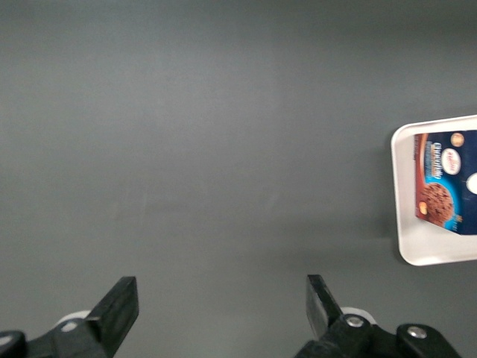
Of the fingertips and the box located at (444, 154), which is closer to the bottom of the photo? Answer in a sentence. The fingertips are closer to the bottom edge than the box located at (444, 154).
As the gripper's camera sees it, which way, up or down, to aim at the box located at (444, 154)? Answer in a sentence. As shown by the wrist cam, the gripper reaches the box in aim by moving up.
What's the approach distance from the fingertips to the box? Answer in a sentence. Moving straight along its axis, the tool tip reaches the level of the box after 27.9 centimeters.
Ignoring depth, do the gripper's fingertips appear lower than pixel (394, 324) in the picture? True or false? False.
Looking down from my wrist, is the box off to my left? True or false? false
